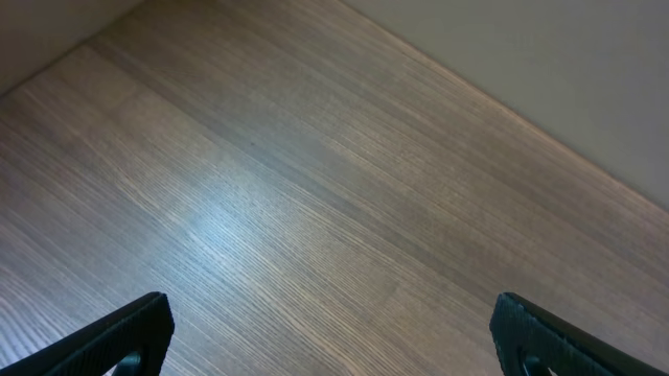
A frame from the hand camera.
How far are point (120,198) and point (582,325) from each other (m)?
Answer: 0.499 m
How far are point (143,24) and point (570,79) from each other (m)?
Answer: 0.522 m
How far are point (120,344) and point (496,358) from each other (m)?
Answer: 0.355 m
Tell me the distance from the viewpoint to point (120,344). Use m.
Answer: 0.073 m
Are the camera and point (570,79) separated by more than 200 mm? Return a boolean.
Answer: True
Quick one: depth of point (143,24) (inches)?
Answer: 17.1 in
